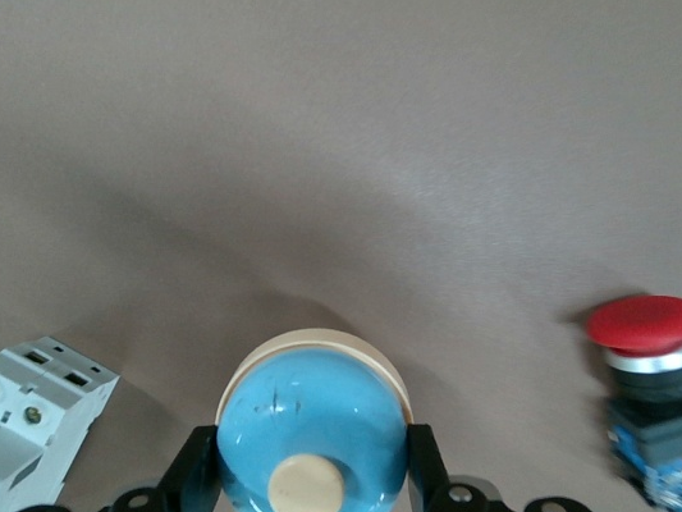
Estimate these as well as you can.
How far apart, point to point, are the red push button at x=660, y=387 and the white circuit breaker at x=9, y=425?
~23 cm.
Which one is closer to the lens, the blue bell at x=310, y=449 or the white circuit breaker at x=9, y=425, in this image?
The blue bell.
Please tell me the depth of the red push button at x=660, y=387 as seen from the camera.
~17 cm.
Say whether the point at x=610, y=394 is located less than 10 cm from the camera that shot this.
No.
